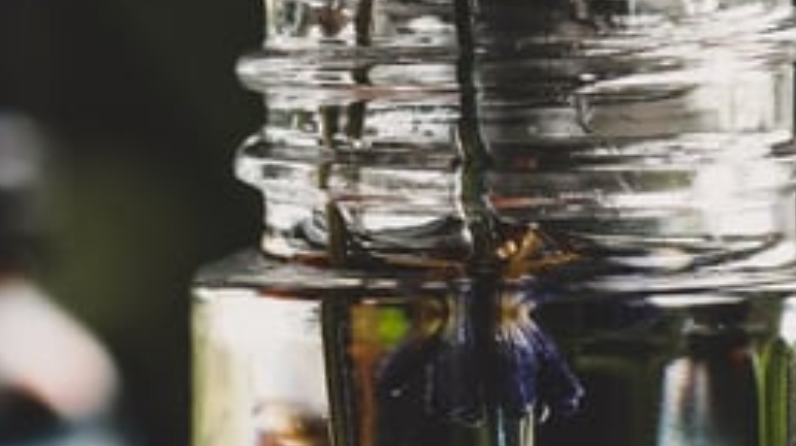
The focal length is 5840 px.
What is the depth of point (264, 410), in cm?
25.0
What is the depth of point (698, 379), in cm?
24.7
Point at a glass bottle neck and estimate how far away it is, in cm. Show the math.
Pixel: (531, 66)
Edge pixels: (246, 66), (791, 72)
Apparent size = sqrt((791 - 246)^2 + (72 - 66)^2) = 545 px
True size ≈ 2.3 cm
Depth = focal length * true size / apparent size = 5840 * 2.3 / 545 = 24.6 cm
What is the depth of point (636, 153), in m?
0.25
